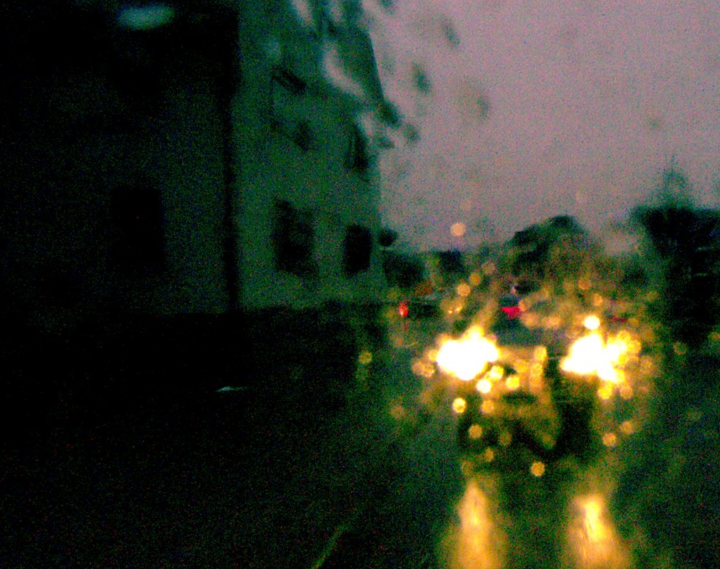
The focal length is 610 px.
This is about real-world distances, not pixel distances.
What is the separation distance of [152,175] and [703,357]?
13.6 m

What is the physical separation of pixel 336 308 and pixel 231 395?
190 inches

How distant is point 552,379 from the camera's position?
258 inches

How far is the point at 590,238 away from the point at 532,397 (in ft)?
234

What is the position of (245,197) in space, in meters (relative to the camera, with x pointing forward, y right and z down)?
(11.93, -1.90, -1.52)

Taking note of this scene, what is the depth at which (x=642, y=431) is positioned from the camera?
678cm

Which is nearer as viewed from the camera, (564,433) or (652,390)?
(564,433)

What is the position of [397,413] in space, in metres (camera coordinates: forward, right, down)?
(9.26, 0.59, 1.96)

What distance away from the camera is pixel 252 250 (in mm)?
12108

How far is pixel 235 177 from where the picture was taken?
38.6 ft

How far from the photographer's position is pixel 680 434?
6473mm

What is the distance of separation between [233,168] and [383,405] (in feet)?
16.5

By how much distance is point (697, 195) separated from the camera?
20.0 m

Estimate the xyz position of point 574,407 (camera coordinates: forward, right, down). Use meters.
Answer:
(6.67, 2.46, 1.45)

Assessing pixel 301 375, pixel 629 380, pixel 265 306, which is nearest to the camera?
pixel 629 380

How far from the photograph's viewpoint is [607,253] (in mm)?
72970

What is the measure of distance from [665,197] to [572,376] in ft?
56.1

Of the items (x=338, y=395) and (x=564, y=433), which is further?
(x=338, y=395)

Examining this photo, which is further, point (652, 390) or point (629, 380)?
point (629, 380)

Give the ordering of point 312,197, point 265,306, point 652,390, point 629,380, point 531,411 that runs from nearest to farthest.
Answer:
point 531,411, point 652,390, point 629,380, point 265,306, point 312,197

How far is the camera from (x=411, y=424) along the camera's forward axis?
8.33m

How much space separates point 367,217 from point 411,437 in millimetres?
11327

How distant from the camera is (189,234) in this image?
1206cm
